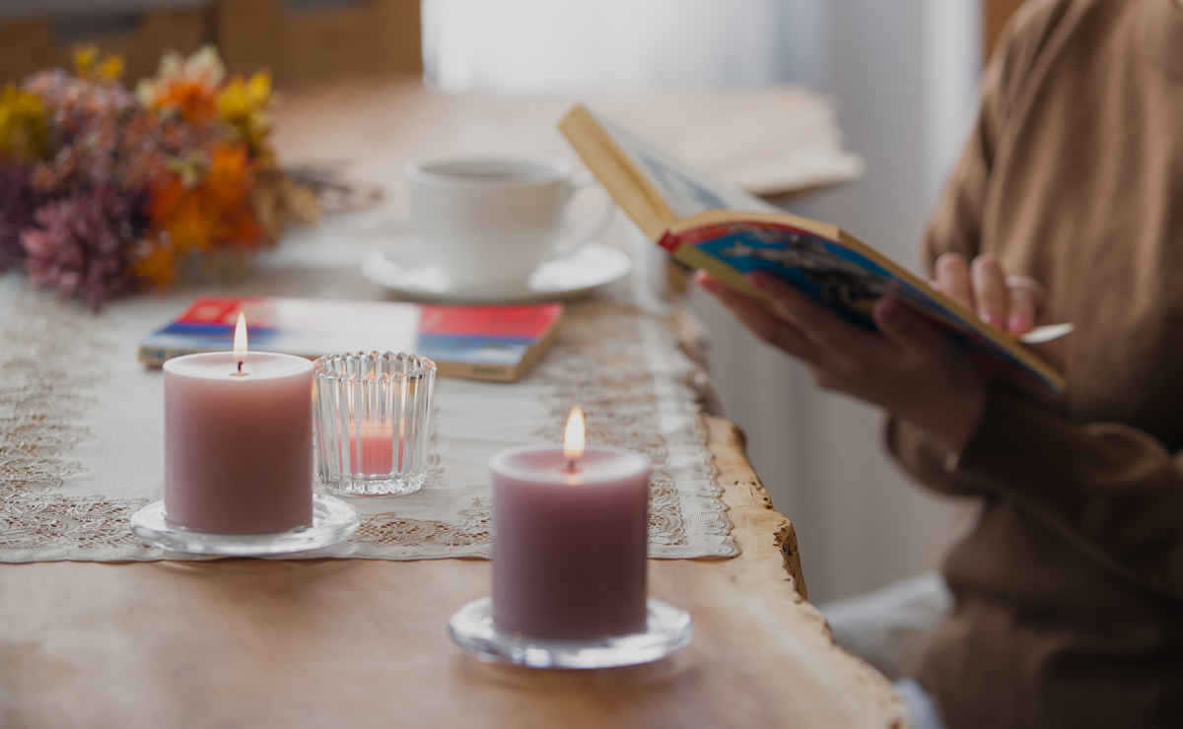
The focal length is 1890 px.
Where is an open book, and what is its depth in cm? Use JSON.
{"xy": [768, 241], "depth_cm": 88.1}
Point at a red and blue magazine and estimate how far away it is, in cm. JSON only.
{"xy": [367, 332], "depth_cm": 96.5}
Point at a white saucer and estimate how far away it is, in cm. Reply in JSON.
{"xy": [537, 289], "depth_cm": 107.7}
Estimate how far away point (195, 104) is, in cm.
115.6
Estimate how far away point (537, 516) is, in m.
0.668
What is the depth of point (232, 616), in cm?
69.5
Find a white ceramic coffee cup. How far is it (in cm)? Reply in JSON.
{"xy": [491, 215], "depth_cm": 105.1}
